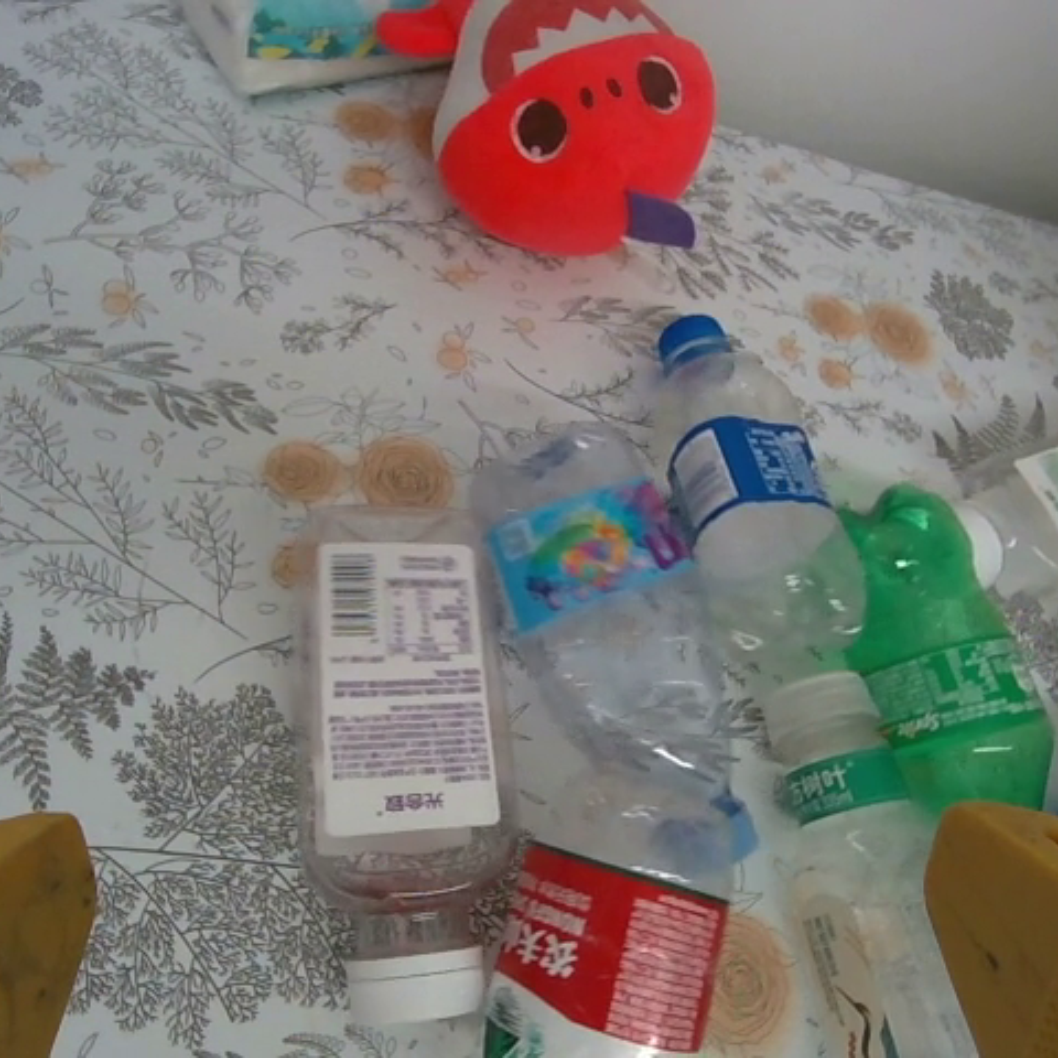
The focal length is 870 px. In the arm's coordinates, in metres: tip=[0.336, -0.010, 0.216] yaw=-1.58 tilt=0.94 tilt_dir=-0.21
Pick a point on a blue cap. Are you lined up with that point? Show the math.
Blue cap: pixel (688, 340)
Going straight down, the gripper lands at: (344, 928)
Error right in the image ~ 0.135 m
Error up in the image ~ 0.237 m
Image right, in the arm's axes = (cos(yaw), sin(yaw)) = (cos(-1.58), sin(-1.58)) = (-0.009, -1.000)
Image up, in the arm's axes = (-sin(yaw), cos(yaw)) = (1.000, -0.009)
Move = error right * image right + error up * image up = 0.135 * (-0.009, -1.000) + 0.237 * (1.000, -0.009) = (0.236, -0.137) m
Goal = tip + move = (0.336, -0.010) + (0.236, -0.137) = (0.572, -0.147) m
Length of the move = sqrt(0.236**2 + (-0.137)**2) = 0.273 m
Lined up (within 0.02 m)? 0.273 >= 0.02, so no
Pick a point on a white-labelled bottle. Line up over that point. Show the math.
White-labelled bottle: pixel (404, 726)
Going straight down, the gripper lands at: (344, 928)
Error right in the image ~ 0.013 m
Error up in the image ~ 0.056 m
Image right, in the arm's axes = (cos(yaw), sin(yaw)) = (cos(-1.58), sin(-1.58)) = (-0.009, -1.000)
Image up, in the arm's axes = (-sin(yaw), cos(yaw)) = (1.000, -0.009)
Move = error right * image right + error up * image up = 0.013 * (-0.009, -1.000) + 0.056 * (1.000, -0.009) = (0.056, -0.014) m
Goal = tip + move = (0.336, -0.010) + (0.056, -0.014) = (0.392, -0.024) m
Length of the move = sqrt(0.056**2 + (-0.014)**2) = 0.058 m
Already lined up (within 0.02 m)? 0.058 >= 0.02, so no
